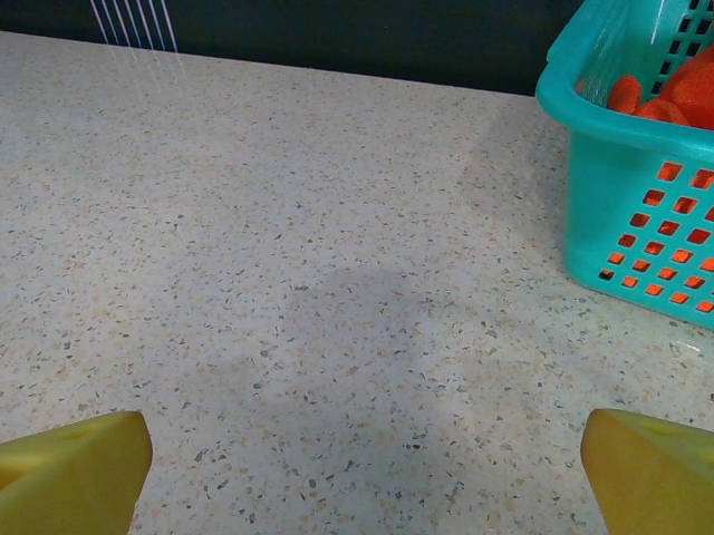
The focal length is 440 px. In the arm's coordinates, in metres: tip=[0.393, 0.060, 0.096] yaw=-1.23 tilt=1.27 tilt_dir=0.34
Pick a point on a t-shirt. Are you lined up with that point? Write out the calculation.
T-shirt: pixel (681, 88)
Spot straight below the gripper: below the image
Offset right in the image: about 0.179 m
Offset up in the image: about 0.202 m
Image right, in the arm's axes = (cos(yaw), sin(yaw)) = (cos(-1.23), sin(-1.23)) = (0.334, -0.942)
Image up, in the arm's axes = (-sin(yaw), cos(yaw)) = (0.942, 0.334)
Move = offset right * image right + offset up * image up = 0.179 * (0.334, -0.942) + 0.202 * (0.942, 0.334) = (0.250, -0.101) m
Target = tip + move = (0.393, 0.060) + (0.250, -0.101) = (0.643, -0.041) m
Distance to move = sqrt(0.250^2 + (-0.101)^2) = 0.270 m
Lined up (within 0.02 m)? 0.270 >= 0.02, so no
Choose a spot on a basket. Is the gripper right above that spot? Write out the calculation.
Basket: pixel (635, 213)
Spot straight below the gripper: below the image
Offset right in the image: about 0.111 m
Offset up in the image: about 0.100 m
Image right, in the arm's axes = (cos(yaw), sin(yaw)) = (cos(-1.23), sin(-1.23)) = (0.334, -0.942)
Image up, in the arm's axes = (-sin(yaw), cos(yaw)) = (0.942, 0.334)
Move = offset right * image right + offset up * image up = 0.111 * (0.334, -0.942) + 0.100 * (0.942, 0.334) = (0.131, -0.071) m
Target = tip + move = (0.393, 0.060) + (0.131, -0.071) = (0.524, -0.011) m
Distance to move = sqrt(0.131^2 + (-0.071)^2) = 0.149 m
Lined up (within 0.02 m)? 0.149 >= 0.02, so no
